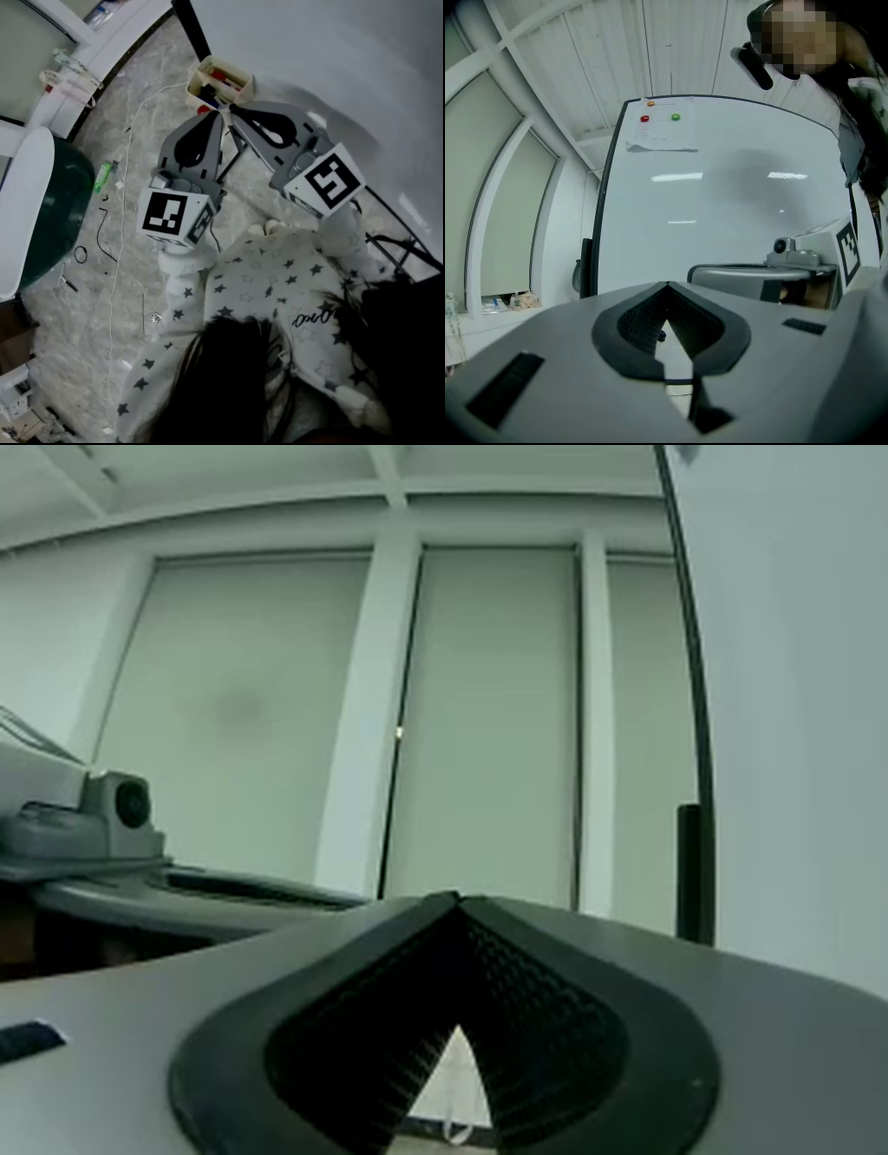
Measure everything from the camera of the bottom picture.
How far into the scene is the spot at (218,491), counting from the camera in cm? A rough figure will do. 184
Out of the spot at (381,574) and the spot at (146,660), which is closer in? spot at (381,574)
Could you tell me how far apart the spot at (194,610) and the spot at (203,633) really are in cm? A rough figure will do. 18
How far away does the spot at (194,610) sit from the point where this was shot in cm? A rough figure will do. 212
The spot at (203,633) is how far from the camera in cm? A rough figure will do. 210
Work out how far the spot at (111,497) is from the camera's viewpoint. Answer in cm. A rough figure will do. 195
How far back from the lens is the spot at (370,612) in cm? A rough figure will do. 181
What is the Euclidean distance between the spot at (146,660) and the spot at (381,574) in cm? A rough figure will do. 144
